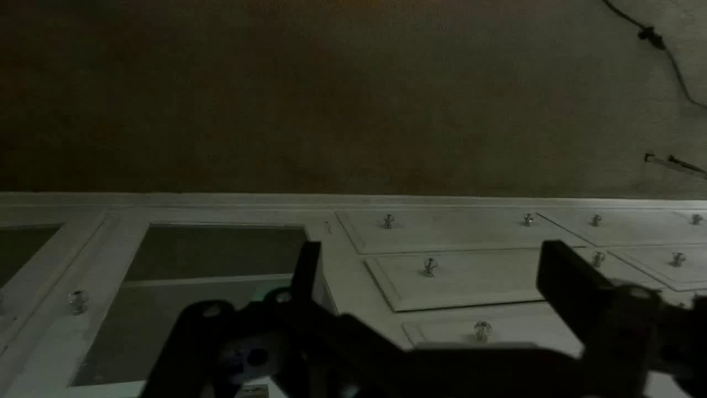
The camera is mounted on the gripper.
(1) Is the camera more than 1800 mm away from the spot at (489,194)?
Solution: no
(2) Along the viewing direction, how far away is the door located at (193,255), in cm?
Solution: 82.2
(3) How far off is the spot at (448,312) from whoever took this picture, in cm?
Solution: 68.4
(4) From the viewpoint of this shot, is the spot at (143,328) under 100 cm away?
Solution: yes
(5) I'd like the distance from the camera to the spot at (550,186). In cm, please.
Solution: 135.1
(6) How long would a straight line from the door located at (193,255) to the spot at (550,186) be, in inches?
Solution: 44.2
